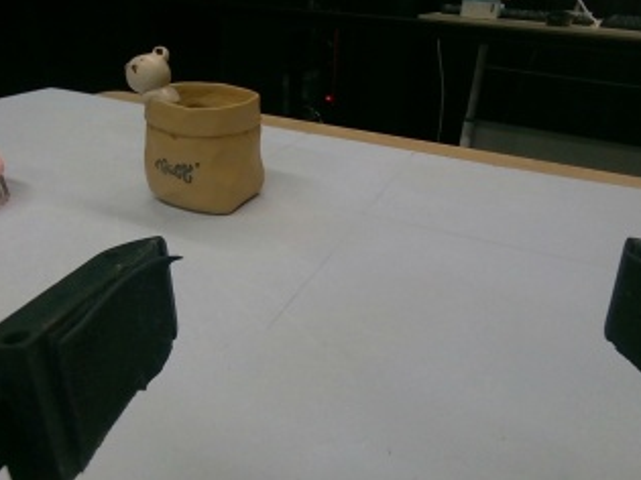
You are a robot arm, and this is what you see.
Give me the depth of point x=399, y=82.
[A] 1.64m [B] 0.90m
A
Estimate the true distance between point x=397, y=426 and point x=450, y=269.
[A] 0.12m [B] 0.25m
A
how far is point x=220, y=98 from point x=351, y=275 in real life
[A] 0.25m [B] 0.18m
B
